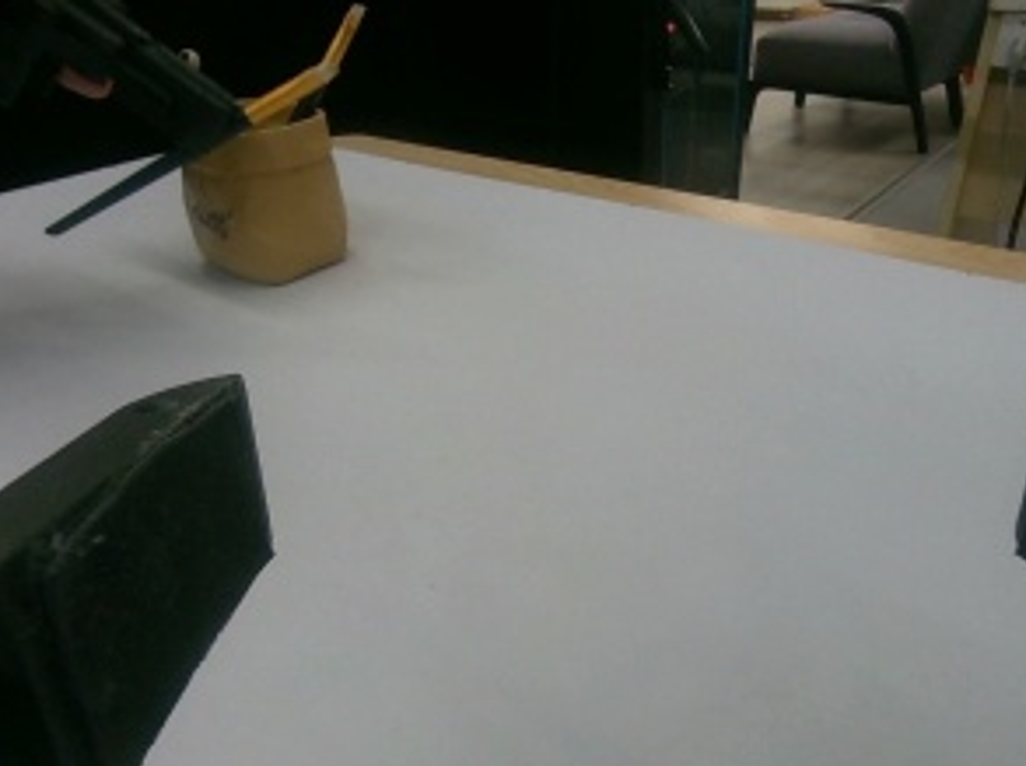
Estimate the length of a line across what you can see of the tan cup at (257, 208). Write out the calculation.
True span ≈ 7.9 cm
Opposite edges: (190, 227), (339, 187)
Span in pixels = sqrt((339 - 190)^2 + (227 - 187)^2) = 154 px
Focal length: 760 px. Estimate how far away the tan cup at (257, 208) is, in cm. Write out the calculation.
Distance from the camera = focal length * true span / span in pixels = 760 * 7.9 / 154 = 39.0 cm
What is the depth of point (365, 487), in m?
0.253
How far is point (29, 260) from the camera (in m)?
0.434
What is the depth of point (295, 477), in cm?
25.9
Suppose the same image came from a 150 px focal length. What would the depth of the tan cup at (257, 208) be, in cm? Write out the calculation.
Distance from the camera = focal length * true span / span in pixels = 150 * 7.9 / 154 = 7.7 cm
